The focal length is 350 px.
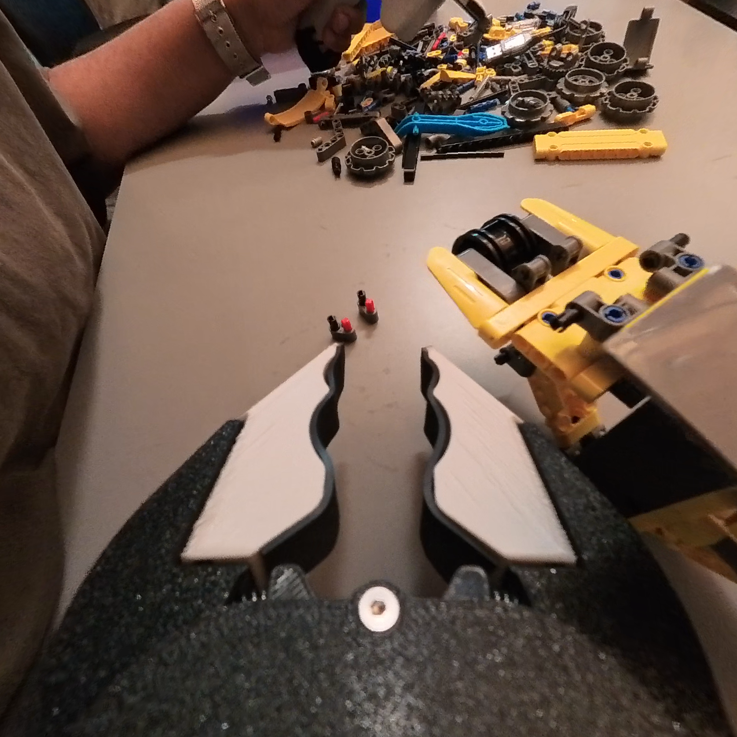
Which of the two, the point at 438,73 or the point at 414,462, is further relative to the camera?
the point at 438,73

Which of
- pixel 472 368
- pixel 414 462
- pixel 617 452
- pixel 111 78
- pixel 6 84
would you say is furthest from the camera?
pixel 111 78

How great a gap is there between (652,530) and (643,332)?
12.2 centimetres

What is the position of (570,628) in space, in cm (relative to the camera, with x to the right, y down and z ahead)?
(3.1, 3.9, 5.0)

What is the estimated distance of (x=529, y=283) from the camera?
120 millimetres

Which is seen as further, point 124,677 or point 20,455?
point 20,455

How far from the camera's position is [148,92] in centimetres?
33.9

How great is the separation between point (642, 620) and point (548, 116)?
34.9 centimetres

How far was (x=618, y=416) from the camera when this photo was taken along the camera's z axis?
16.5cm

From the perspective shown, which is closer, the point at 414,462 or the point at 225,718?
the point at 225,718

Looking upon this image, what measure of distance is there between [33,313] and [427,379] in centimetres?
21.6

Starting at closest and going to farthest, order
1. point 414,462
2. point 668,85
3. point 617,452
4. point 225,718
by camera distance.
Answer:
point 225,718, point 617,452, point 414,462, point 668,85

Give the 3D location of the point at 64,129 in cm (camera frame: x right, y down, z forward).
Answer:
(-25.7, -20.3, 32.8)

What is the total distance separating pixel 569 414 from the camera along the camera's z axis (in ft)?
0.492

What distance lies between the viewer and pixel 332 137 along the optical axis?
12.12 inches

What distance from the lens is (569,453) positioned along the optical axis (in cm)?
15.2

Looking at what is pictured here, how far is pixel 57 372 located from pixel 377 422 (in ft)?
0.623

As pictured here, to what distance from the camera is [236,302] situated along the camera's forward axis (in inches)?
9.48

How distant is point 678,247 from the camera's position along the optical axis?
0.102 m

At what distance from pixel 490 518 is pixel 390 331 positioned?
0.503ft

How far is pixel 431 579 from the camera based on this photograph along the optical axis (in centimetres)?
14.3

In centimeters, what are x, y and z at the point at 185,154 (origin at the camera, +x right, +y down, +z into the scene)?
(-16.6, -19.5, 34.6)

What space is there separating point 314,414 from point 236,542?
0.039m
